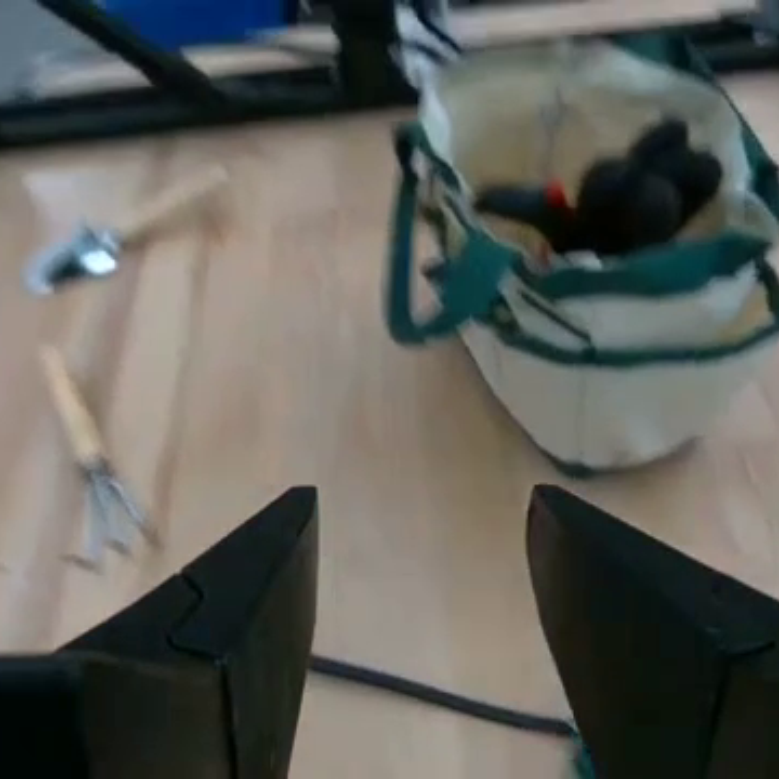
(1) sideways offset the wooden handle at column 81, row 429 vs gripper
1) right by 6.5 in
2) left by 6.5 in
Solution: 2
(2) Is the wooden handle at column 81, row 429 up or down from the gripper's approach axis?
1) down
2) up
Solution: 1
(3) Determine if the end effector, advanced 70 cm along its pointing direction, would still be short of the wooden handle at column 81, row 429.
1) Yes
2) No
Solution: 2
